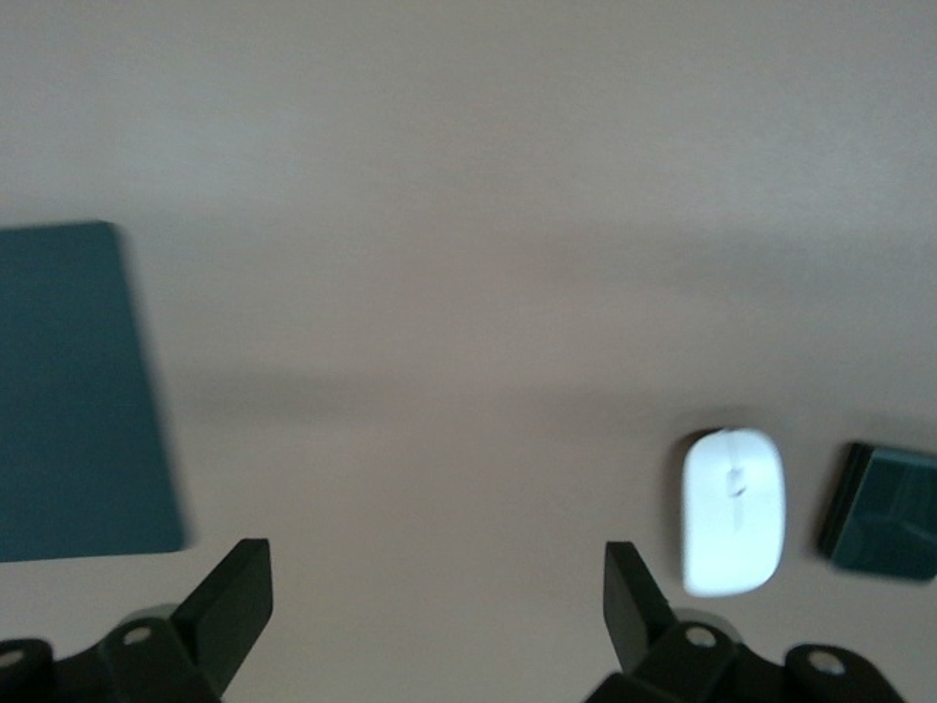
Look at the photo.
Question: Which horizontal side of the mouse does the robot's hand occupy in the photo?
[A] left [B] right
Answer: [A]

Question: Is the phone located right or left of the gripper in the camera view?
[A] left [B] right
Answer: [B]

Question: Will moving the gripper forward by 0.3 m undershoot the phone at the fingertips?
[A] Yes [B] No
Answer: [B]

